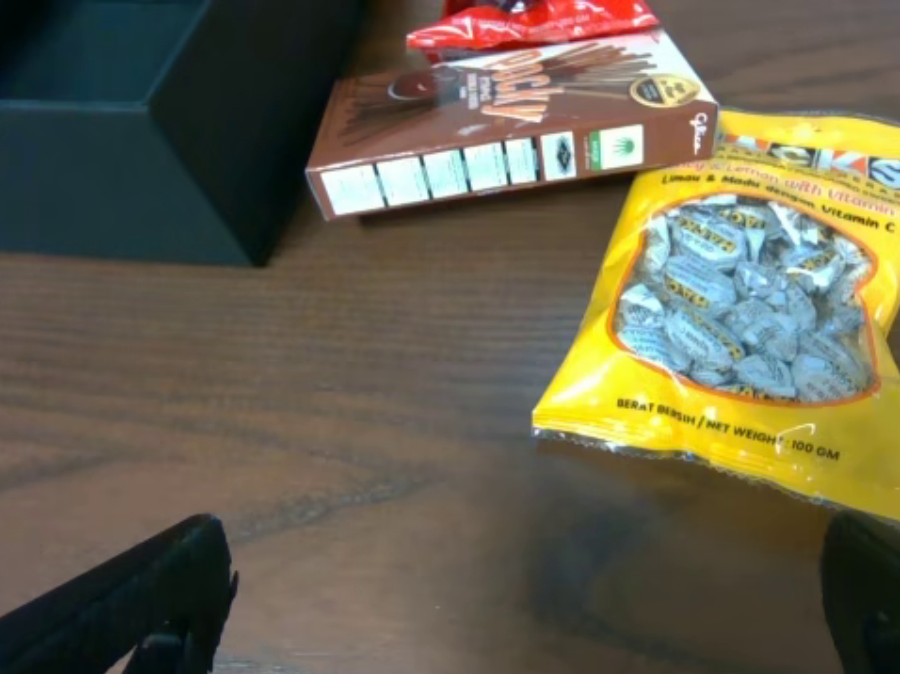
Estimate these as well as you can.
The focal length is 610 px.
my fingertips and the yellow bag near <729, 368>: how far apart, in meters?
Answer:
0.108 meters
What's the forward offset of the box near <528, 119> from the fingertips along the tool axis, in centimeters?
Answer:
15.9 centimeters
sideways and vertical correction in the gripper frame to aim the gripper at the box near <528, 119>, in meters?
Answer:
0.003 meters right; 0.051 meters up
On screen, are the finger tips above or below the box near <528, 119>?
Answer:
below
